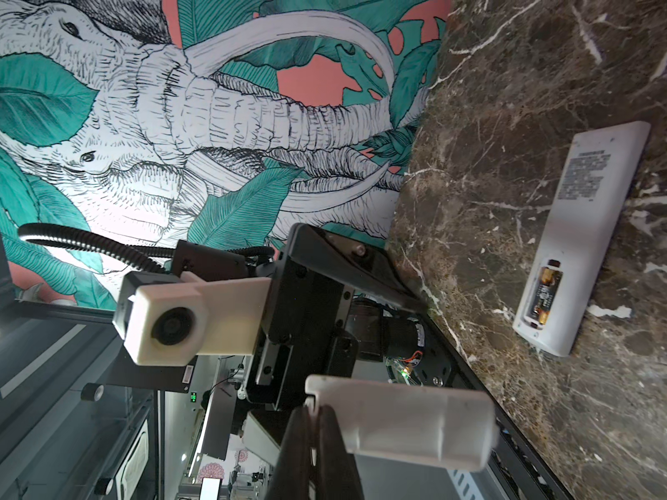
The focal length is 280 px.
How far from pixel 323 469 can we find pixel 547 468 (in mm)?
309

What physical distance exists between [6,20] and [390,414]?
0.89 m

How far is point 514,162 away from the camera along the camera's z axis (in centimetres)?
35.9

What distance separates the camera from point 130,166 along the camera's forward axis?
61.3 centimetres

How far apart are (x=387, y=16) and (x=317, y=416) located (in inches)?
29.11

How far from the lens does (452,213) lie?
0.46 meters

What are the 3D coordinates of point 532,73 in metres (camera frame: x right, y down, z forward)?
(0.230, -0.192, 0.355)

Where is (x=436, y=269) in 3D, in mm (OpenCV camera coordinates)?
(169, 32, 482)

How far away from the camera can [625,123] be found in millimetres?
242

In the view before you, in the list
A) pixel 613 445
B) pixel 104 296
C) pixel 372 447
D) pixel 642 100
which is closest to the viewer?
pixel 372 447

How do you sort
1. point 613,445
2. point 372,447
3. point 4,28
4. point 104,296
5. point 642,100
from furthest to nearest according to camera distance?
point 104,296 > point 4,28 > point 642,100 > point 613,445 > point 372,447

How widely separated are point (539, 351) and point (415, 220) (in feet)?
1.07

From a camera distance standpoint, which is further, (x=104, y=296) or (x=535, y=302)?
(x=104, y=296)

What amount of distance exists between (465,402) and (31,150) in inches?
35.09

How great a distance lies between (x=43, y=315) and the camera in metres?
0.69

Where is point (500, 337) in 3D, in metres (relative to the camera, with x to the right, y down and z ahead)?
(0.189, 0.095, 0.335)

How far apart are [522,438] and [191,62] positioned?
2.562 ft

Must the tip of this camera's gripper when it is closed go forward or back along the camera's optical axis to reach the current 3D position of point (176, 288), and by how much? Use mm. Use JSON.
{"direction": "forward", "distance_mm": 42}

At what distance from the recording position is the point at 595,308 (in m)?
0.25

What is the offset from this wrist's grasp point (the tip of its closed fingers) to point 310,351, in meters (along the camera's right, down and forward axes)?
(-0.007, 0.011, 0.095)

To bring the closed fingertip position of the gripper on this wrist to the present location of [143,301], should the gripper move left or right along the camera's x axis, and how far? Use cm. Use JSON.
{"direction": "left", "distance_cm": 7.8}

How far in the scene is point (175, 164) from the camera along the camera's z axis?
62.8 cm

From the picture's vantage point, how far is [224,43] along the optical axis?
0.57m

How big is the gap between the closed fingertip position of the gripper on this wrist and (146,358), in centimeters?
8.9

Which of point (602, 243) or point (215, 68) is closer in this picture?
point (602, 243)

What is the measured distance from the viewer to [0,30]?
0.50m

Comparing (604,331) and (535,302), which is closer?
(604,331)
